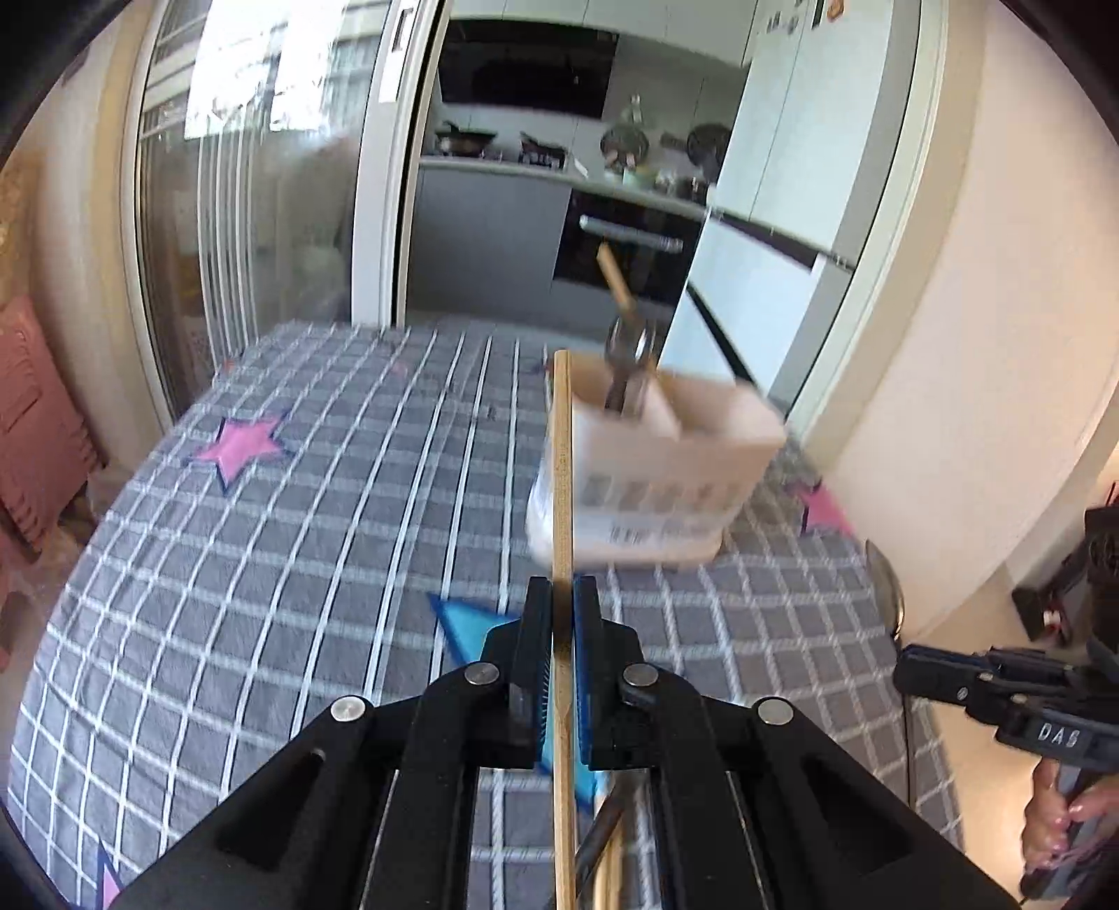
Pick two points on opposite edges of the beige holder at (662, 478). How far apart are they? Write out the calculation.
True span ≈ 14.1 cm
Opposite edges: (678, 374), (680, 563)
Apparent span = √((680 - 678)² + (563 - 374)²) = 189 px
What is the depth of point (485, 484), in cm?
35.6
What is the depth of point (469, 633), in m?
0.253
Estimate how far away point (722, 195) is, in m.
1.068
